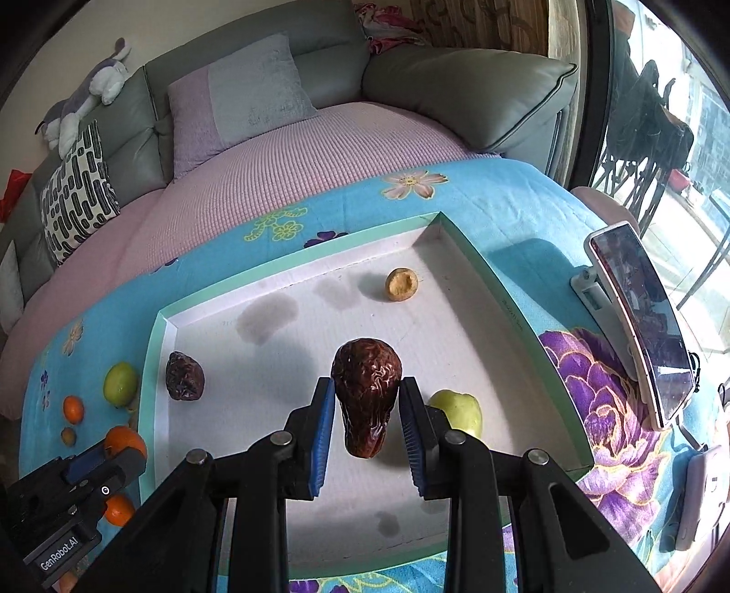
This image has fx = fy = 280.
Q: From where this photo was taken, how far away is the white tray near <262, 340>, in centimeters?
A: 22.0 centimeters or so.
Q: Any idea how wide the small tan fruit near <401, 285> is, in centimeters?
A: Just about 2.4 centimeters.
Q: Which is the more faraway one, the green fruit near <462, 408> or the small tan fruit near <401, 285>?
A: The more distant is the small tan fruit.
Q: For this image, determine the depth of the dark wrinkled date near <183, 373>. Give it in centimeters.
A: About 17.8 centimeters.
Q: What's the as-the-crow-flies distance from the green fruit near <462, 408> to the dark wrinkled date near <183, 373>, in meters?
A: Somewhere around 0.193 meters.
